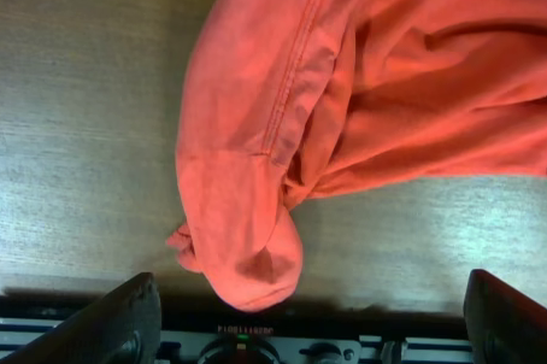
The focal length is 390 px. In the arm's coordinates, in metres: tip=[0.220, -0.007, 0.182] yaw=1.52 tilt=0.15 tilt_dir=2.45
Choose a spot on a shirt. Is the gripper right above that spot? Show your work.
Shirt: at (250, 242)
Going straight down, the gripper lands at: (292, 123)
Error right in the image ≈ -0.030 m
Error up in the image ≈ -0.083 m
Image right, in the arm's axes = (cos(yaw), sin(yaw)) = (cos(1.52), sin(1.52)) = (0.051, 0.999)
Image up, in the arm's axes = (-sin(yaw), cos(yaw)) = (-0.999, 0.051)
Move = error right × image right + error up × image up = -0.030 × (0.051, 0.999) + (-0.083) × (-0.999, 0.051) = (0.081, -0.034) m
Target = tip + move = (0.220, -0.007) + (0.081, -0.034) = (0.301, -0.041) m
Length of the move = √(0.081² + (-0.034)²) = 0.088 m
Lined up (within 0.02 m)? 0.088 ≥ 0.02, so no
